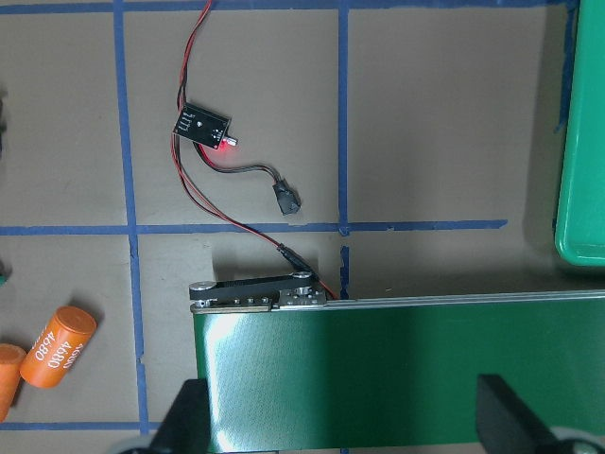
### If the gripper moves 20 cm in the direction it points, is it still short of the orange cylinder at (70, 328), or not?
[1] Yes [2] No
[1] Yes

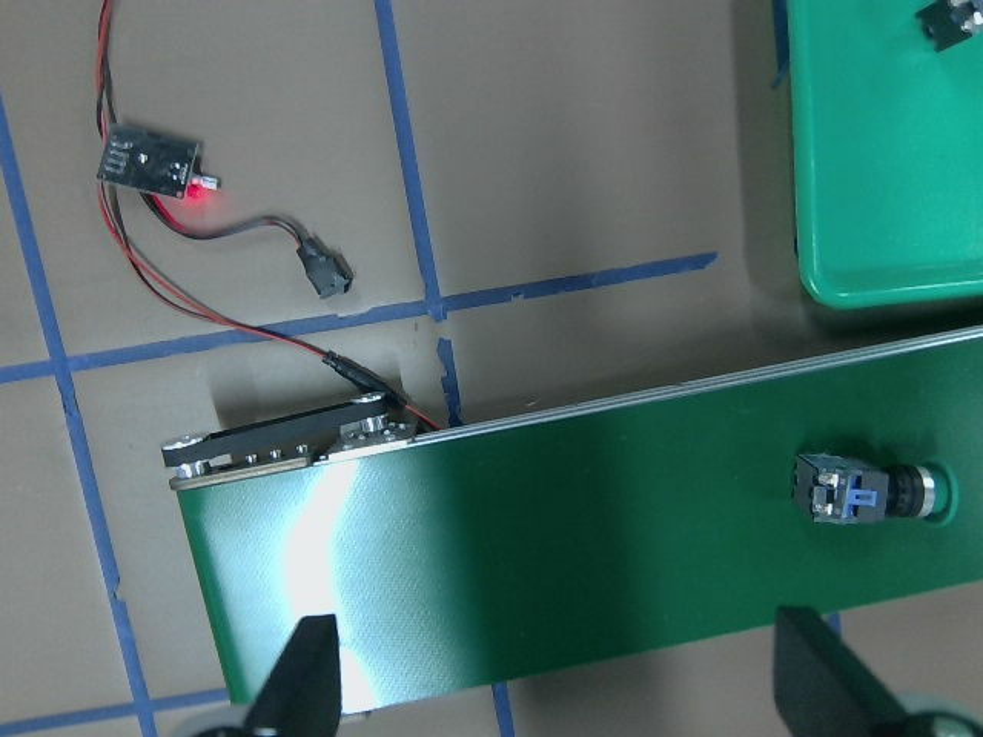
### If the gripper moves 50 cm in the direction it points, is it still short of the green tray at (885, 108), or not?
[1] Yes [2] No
[2] No

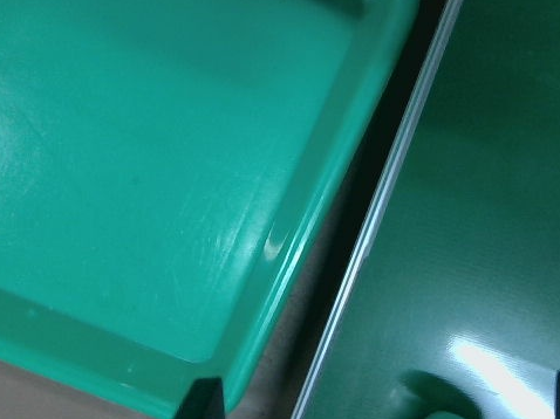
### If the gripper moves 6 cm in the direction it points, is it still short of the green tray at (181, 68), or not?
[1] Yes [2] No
[1] Yes

